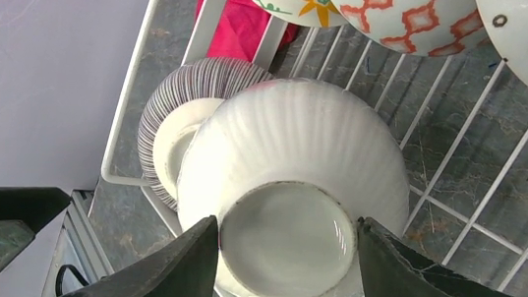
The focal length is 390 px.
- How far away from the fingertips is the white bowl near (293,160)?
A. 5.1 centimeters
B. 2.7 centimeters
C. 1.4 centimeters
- B
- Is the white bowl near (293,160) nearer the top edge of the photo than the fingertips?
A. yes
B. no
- A
